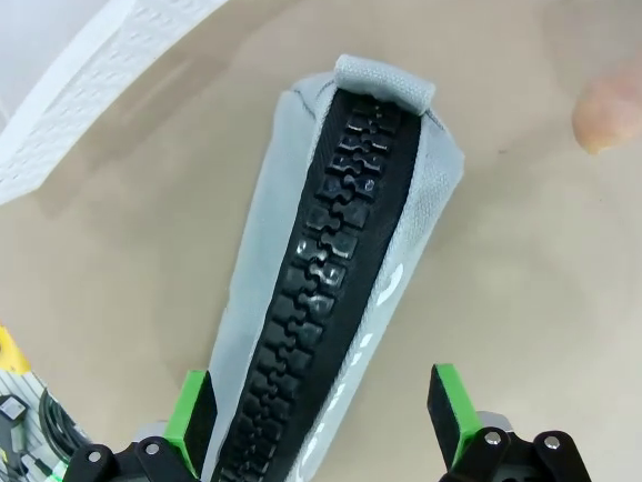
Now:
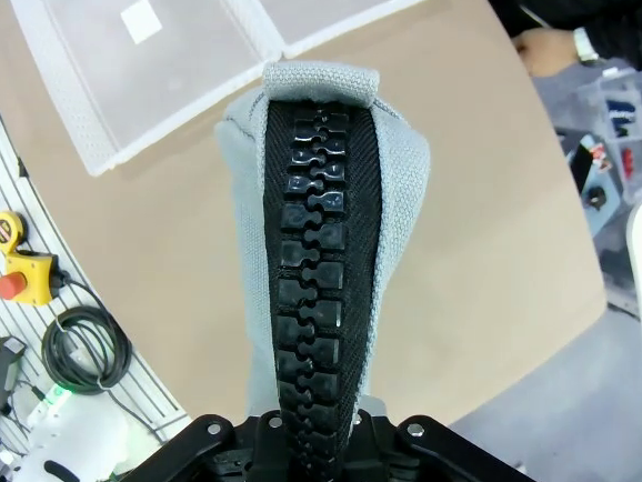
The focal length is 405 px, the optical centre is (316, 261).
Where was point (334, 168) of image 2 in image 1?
moved
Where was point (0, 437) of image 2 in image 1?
out of view
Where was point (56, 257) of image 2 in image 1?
hidden
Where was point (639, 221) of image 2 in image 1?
out of view
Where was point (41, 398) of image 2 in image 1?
[47, 473]
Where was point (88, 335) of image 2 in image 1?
hidden
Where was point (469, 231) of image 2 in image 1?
out of view
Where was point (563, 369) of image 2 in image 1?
out of view
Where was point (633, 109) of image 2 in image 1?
out of view
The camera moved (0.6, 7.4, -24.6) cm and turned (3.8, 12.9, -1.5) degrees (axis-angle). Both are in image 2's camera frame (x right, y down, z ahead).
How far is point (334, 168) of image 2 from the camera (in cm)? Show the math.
In image 1: it moved, so can't triangulate
Depth by eye ≈ 8.5 cm
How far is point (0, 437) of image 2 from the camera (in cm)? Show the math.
In image 1: out of view, so can't triangulate
Depth by eye ≈ 60.7 cm
